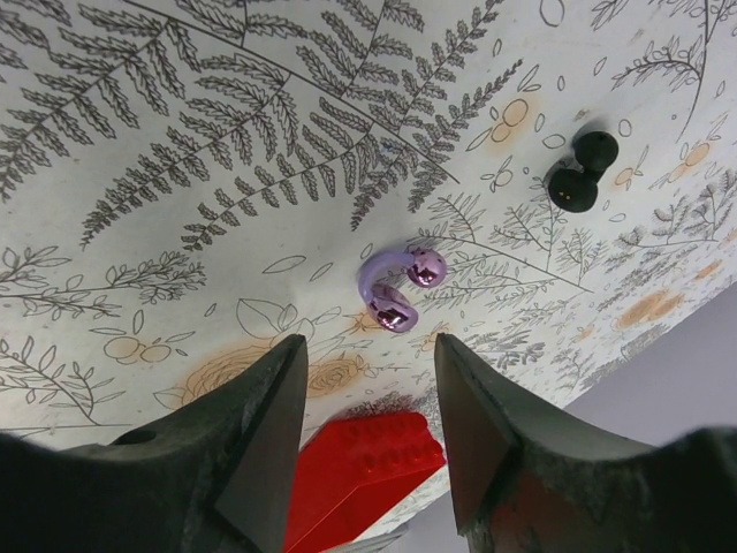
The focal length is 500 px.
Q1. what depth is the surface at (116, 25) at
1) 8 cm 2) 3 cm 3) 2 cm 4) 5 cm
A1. 1) 8 cm

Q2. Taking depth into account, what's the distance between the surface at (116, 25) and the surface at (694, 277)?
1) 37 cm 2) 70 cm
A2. 1) 37 cm

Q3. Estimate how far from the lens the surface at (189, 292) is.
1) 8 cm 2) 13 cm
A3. 2) 13 cm

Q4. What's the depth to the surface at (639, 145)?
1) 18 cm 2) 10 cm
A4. 1) 18 cm

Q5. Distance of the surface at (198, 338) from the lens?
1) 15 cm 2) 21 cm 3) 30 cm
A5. 1) 15 cm

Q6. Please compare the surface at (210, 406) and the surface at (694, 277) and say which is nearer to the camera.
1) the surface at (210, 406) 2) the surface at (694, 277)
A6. 1) the surface at (210, 406)

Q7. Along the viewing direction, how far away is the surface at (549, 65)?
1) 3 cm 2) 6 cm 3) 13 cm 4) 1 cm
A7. 3) 13 cm

